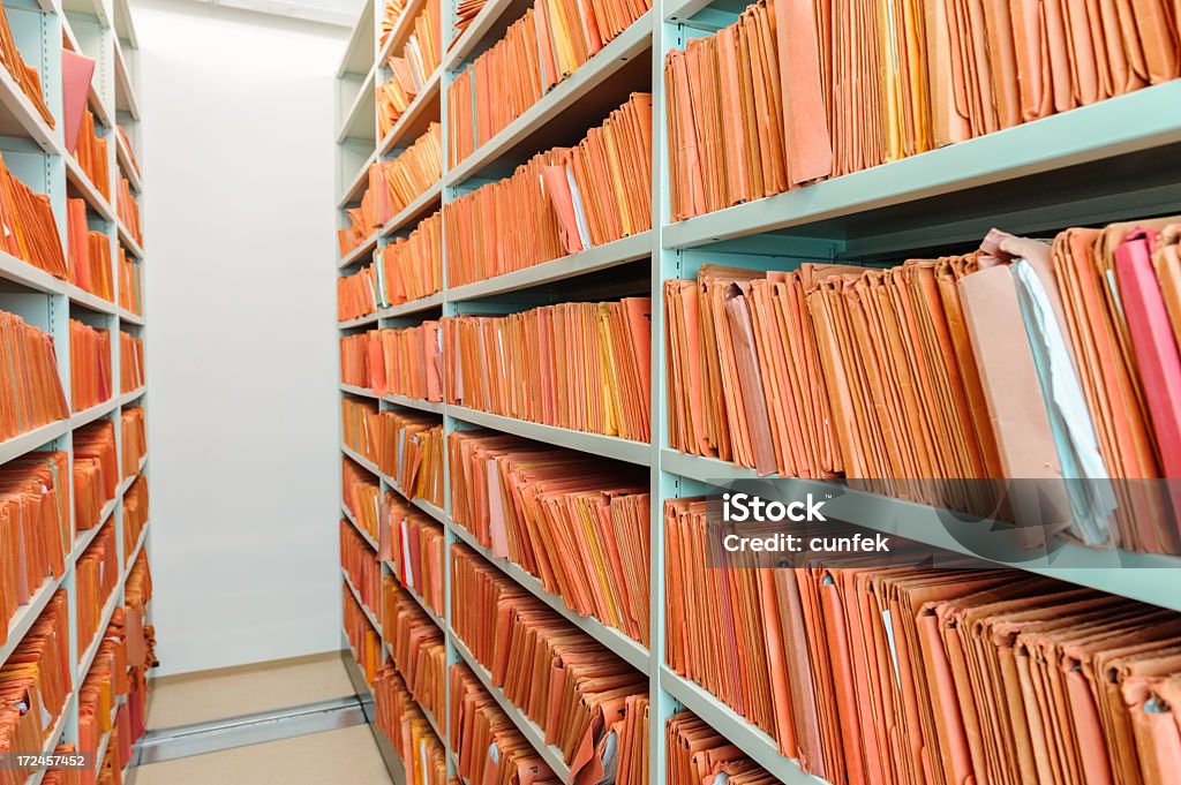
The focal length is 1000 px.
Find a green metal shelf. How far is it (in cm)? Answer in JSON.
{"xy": [557, 268], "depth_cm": 271.2}
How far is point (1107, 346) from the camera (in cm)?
153.7
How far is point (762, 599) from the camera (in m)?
1.97
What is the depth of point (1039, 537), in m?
1.60
